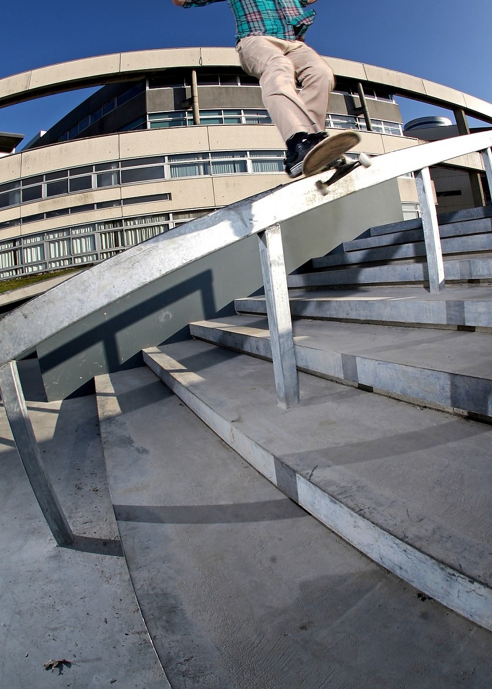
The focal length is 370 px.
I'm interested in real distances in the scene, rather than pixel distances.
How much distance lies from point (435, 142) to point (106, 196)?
14.0 meters

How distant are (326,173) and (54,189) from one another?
15.5m

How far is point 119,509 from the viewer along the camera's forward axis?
147cm

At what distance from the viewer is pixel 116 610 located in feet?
3.95

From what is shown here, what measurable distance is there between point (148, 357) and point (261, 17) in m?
3.02

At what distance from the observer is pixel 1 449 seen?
294 cm

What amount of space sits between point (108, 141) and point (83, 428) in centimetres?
1437

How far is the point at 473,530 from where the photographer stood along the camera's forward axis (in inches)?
33.3

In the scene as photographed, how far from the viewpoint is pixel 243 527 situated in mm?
1248

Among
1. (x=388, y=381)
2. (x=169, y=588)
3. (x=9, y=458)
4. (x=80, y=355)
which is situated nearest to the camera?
(x=169, y=588)

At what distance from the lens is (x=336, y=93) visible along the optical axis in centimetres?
1785

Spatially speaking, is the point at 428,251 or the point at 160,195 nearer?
the point at 428,251

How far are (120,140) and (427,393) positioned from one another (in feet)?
52.3

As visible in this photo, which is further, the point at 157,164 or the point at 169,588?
the point at 157,164

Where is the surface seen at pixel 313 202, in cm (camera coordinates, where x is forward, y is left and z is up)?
(163, -31, 66)

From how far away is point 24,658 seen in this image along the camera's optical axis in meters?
1.10

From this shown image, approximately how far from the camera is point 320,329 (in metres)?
2.55

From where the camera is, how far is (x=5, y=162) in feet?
47.2

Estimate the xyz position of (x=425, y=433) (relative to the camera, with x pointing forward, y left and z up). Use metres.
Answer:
(1.33, -0.65, -0.32)

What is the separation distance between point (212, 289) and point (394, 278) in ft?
7.40

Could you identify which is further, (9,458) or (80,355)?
(80,355)

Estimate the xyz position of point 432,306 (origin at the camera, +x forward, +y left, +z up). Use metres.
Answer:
(1.98, -1.04, 0.22)

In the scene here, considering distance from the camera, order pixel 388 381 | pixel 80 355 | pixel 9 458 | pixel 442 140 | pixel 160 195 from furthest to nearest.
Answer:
pixel 160 195, pixel 80 355, pixel 9 458, pixel 442 140, pixel 388 381
